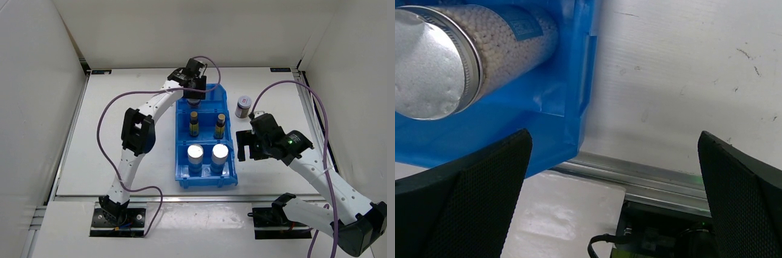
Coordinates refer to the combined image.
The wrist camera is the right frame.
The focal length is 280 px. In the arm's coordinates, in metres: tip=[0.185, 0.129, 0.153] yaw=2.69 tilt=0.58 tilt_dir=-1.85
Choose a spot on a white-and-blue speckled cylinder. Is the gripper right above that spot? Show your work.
White-and-blue speckled cylinder: at (504, 44)
Spot straight below the gripper: (636, 76)
Gap right in the picture ~ -0.075 m
Gap up in the picture ~ 0.044 m
Picture right, in the arm's axes = (cos(yaw), sin(yaw)) = (cos(2.69), sin(2.69)) = (-0.900, 0.436)
Picture up, in the arm's axes = (-sin(yaw), cos(yaw)) = (-0.436, -0.900)
Move = gap right * picture right + gap up * picture up = -0.075 * (-0.900, 0.436) + 0.044 * (-0.436, -0.900) = (0.048, -0.072) m
New position = tip + move = (0.185, 0.129) + (0.048, -0.072) = (0.233, 0.057) m
Distance to move = sqrt(0.048**2 + (-0.072)**2) = 0.087 m
Lined up (within 0.02 m)? 0.087 >= 0.02, so no
